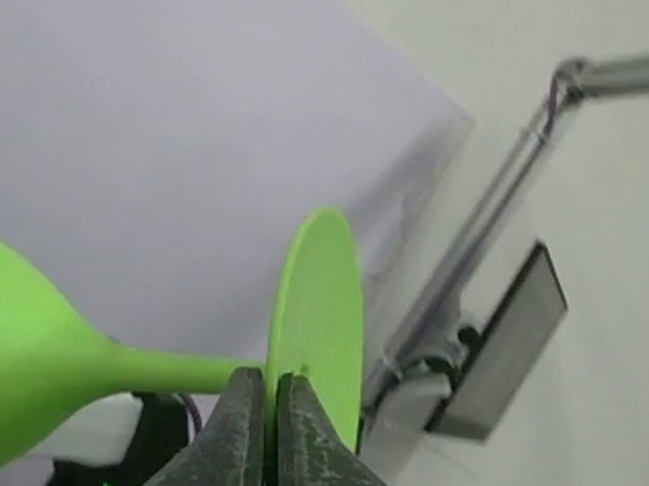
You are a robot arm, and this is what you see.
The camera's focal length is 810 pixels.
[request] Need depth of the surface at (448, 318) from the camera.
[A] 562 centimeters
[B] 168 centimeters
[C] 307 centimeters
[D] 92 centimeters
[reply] D
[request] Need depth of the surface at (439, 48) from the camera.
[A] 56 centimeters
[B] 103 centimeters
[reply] B
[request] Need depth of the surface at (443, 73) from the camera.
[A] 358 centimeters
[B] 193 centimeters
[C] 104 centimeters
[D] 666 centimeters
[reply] C
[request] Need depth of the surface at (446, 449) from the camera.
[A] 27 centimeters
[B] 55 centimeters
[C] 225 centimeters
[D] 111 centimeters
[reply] D
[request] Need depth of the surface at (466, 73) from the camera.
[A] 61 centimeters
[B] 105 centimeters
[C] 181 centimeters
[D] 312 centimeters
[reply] B
